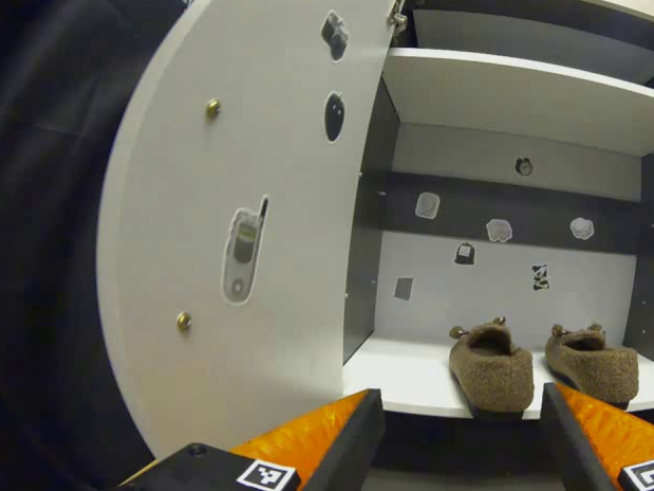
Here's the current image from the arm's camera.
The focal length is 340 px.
(1) Estimate how far from the lens the spot at (516, 440) is. Report lengths in millimetres. Just the number.
Solution: 473
(2) quick check: the spot at (572, 431) or the spot at (582, 152) closer to cam?
Solution: spot at (572, 431)
(3) Okay, the spot at (652, 208) versus the spot at (541, 82): which one's closer to the camera?
Solution: spot at (541, 82)
